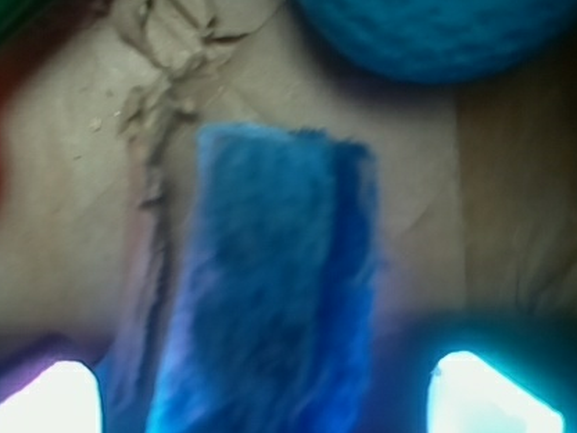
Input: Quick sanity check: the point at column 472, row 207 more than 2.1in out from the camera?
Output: yes
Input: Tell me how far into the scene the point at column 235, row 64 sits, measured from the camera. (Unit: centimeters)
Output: 7.3
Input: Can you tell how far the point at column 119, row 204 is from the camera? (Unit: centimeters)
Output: 7.2
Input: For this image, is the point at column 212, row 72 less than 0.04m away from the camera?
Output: no
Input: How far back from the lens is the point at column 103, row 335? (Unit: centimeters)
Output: 7.3
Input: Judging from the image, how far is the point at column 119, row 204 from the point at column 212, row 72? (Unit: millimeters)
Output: 26
